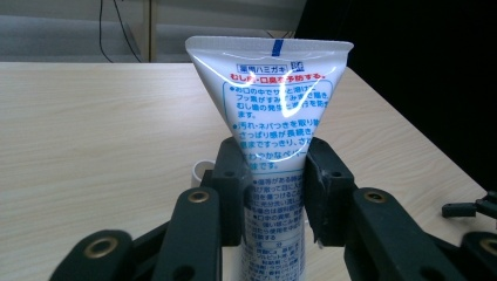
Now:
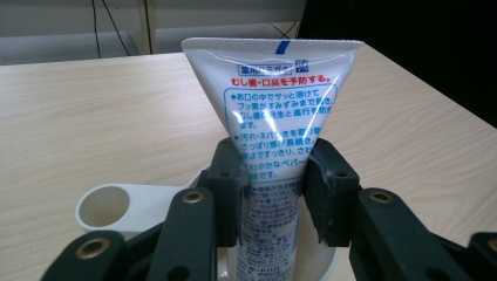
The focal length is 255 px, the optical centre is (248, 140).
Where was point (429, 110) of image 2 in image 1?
[392, 129]
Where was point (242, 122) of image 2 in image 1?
moved
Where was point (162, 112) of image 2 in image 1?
[193, 113]
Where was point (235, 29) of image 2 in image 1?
[232, 32]
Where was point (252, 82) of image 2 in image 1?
moved
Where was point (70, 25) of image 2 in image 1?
[76, 11]
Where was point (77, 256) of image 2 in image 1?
on the gripper
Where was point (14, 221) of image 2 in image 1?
[102, 184]
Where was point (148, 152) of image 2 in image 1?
[186, 143]
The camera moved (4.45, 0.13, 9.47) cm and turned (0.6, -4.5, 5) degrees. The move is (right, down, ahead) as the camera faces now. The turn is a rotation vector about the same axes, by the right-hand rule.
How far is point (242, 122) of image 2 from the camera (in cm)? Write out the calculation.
In image 1: it moved, so can't triangulate
Depth ≈ 8.2 cm
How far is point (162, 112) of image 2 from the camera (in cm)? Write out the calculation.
In image 1: (193, 113)
Lens distortion: small
Without the rotation = (193, 113) rotated by (-0.6, 4.5, -5) degrees = (212, 120)
Disparity in x = 212 - 162 = 50 px
Pixels from centre = 212 - 248 = -36 px
Depth = (focal length · move right - pixels from centre · move ahead) / disparity = (255 · 4.45 - (-36) · 9.47) / 50 = (1134.75 - (-340.92)) / 50 = 1475.67 / 50 = 29.5 cm
